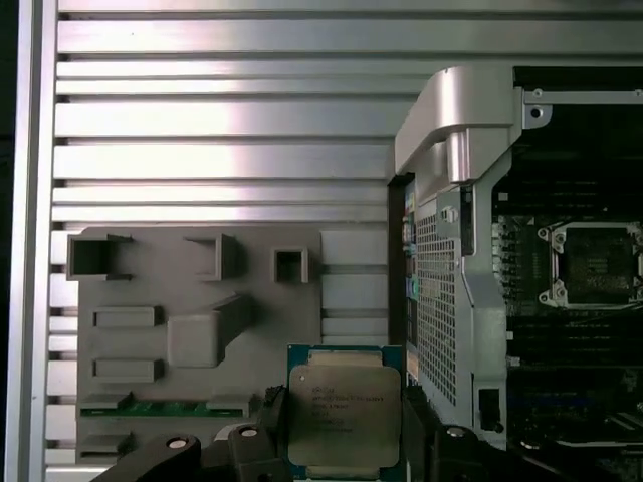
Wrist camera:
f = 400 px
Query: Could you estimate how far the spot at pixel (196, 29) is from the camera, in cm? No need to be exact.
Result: 37
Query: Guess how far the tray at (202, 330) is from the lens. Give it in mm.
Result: 216
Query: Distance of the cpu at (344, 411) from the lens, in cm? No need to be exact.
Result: 15
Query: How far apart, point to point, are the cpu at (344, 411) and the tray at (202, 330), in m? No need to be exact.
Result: 0.10
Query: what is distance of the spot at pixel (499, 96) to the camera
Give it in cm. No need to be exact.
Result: 19
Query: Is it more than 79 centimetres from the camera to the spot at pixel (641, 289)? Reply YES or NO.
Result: NO
